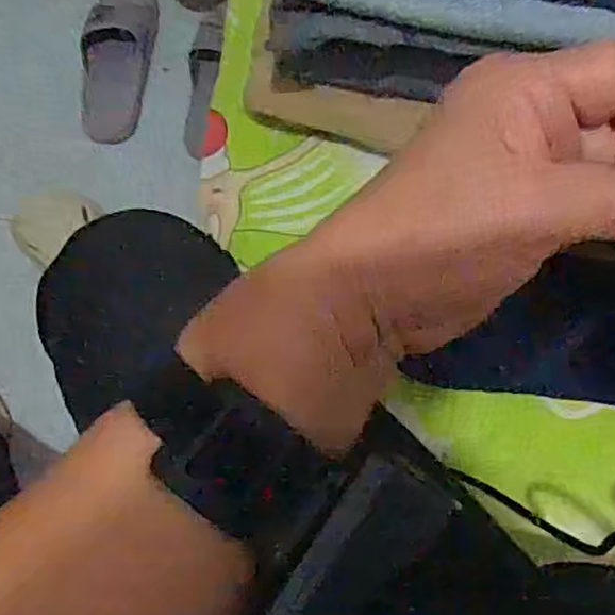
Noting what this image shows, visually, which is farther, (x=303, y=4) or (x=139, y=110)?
(x=139, y=110)

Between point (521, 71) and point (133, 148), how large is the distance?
94.8 centimetres

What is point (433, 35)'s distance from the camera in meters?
0.42

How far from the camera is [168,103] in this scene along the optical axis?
1.12m

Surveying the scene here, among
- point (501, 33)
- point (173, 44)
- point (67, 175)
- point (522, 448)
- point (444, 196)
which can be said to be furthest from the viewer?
point (173, 44)

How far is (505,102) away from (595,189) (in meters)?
0.04

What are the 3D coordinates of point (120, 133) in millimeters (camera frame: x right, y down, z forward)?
(-282, -262, 1077)

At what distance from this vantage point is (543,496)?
1.495 ft

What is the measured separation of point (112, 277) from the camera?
464 mm

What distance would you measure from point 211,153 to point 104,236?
0.12 metres

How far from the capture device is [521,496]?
455 mm

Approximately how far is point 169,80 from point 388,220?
3.321 feet

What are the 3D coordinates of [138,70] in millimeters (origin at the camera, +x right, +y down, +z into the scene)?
(-262, -368, 1110)

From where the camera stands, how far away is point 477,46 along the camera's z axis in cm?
41.6

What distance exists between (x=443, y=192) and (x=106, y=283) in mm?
313

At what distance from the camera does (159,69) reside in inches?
44.36

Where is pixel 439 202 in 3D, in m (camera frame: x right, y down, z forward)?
(0.037, -0.029, 0.198)

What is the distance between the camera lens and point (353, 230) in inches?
7.97

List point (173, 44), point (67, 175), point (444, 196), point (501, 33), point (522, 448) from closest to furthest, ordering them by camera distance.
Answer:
point (444, 196), point (501, 33), point (522, 448), point (67, 175), point (173, 44)

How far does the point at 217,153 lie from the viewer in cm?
54.3

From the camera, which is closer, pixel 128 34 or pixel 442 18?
pixel 442 18

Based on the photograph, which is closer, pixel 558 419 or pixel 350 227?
pixel 350 227

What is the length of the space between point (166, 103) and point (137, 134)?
0.07 metres
